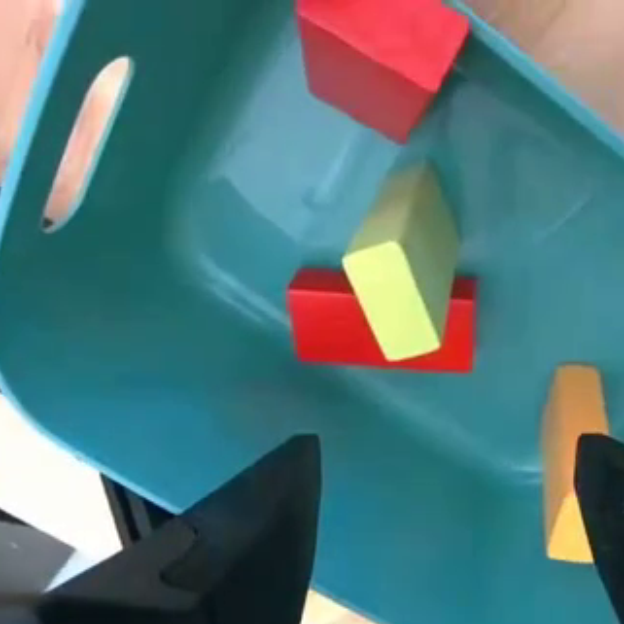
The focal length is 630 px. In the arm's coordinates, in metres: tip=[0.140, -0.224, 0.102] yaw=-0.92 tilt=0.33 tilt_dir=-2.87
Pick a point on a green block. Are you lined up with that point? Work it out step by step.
Green block: pixel (397, 292)
Going straight down, the gripper lands at: (461, 211)
Offset right in the picture ~ -0.014 m
Offset up in the picture ~ 0.003 m
Picture right, in the arm's axes = (cos(yaw), sin(yaw)) = (cos(-0.92), sin(-0.92)) = (0.606, -0.796)
Picture up, in the arm's axes = (-sin(yaw), cos(yaw)) = (0.796, 0.606)
Move = offset right * picture right + offset up * picture up = -0.014 * (0.606, -0.796) + 0.003 * (0.796, 0.606) = (-0.006, 0.013) m
New position = tip + move = (0.140, -0.224) + (-0.006, 0.013) = (0.134, -0.211) m
Distance to move = sqrt((-0.006)**2 + 0.013**2) = 0.014 m
Lined up (within 0.02 m)? 0.014 < 0.02, so yes
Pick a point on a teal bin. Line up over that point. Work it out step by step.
Teal bin: pixel (148, 391)
Going straight down, the gripper lands at: (461, 211)
Offset right in the picture ~ -0.091 m
Offset up in the picture ~ -0.043 m
Picture right, in the arm's axes = (cos(yaw), sin(yaw)) = (cos(-0.92), sin(-0.92)) = (0.606, -0.796)
Picture up, in the arm's axes = (-sin(yaw), cos(yaw)) = (0.796, 0.606)
Move = offset right * picture right + offset up * picture up = -0.091 * (0.606, -0.796) + (-0.043) * (0.796, 0.606) = (-0.089, 0.046) m
New position = tip + move = (0.140, -0.224) + (-0.089, 0.046) = (0.051, -0.178) m
Distance to move = sqrt((-0.089)**2 + 0.046**2) = 0.100 m
Already lined up (within 0.02 m)? 0.100 >= 0.02, so no
